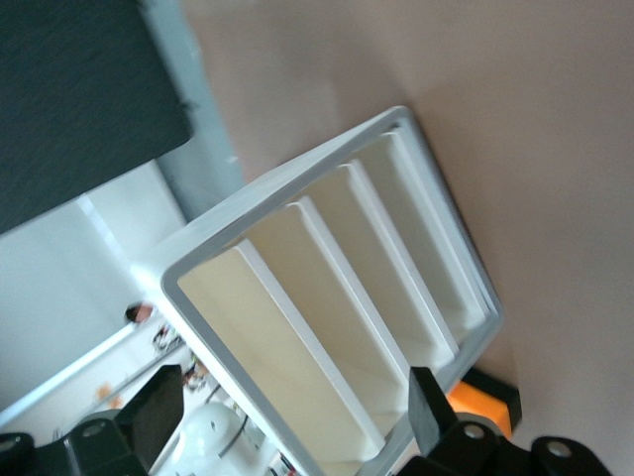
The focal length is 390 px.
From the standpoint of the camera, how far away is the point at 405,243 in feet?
1.441

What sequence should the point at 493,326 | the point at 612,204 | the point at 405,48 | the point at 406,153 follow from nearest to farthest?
the point at 612,204
the point at 405,48
the point at 406,153
the point at 493,326

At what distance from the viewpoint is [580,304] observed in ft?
1.243

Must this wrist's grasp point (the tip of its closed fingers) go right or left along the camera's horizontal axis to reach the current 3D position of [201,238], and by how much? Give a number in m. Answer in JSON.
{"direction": "left", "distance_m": 0.084}

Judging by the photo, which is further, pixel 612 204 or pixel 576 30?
pixel 612 204

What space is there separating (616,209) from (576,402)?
0.909ft

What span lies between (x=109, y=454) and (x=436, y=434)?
0.089 m

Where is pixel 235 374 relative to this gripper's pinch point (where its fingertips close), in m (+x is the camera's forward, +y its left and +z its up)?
(0.130, 0.055, -0.039)

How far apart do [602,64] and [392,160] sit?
19.3 centimetres

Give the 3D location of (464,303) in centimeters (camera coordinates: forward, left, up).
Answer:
(47.1, -17.7, -7.6)

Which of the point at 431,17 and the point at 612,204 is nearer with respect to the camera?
the point at 612,204

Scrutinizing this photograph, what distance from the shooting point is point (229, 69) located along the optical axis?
612mm

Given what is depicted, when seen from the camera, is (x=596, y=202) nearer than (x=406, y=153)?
Yes

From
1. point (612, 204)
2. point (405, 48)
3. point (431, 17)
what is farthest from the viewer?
point (405, 48)

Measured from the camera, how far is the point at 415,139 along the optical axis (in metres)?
0.398

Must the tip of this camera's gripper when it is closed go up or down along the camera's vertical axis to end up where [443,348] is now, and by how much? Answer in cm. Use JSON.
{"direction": "down", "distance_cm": 5.9}

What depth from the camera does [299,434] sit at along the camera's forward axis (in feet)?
1.152

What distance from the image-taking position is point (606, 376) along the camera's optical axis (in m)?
0.403

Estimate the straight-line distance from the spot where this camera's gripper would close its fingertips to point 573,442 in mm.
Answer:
101

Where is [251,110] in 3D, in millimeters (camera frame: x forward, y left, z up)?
(634, 114, 218)

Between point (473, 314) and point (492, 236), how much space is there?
4.30 inches

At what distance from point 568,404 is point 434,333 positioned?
0.670 feet

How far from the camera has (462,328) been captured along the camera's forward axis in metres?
0.463

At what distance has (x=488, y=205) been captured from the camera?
394 mm

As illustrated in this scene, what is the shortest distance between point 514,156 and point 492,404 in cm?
36.4

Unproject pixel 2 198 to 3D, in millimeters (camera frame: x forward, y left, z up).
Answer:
(2184, 1823, 249)

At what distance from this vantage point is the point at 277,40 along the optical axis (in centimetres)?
48.7
